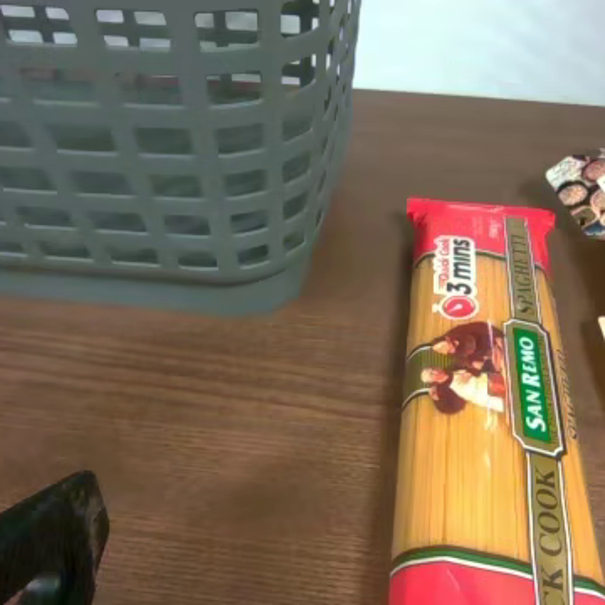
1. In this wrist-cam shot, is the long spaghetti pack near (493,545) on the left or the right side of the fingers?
Right
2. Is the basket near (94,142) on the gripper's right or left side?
Left
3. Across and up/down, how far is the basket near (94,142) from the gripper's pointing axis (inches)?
Left: 4.9 in, then up: 1.4 in
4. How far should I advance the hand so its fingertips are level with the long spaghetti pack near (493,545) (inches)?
Roughly 2.9 in
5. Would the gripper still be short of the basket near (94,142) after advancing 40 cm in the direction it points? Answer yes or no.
No
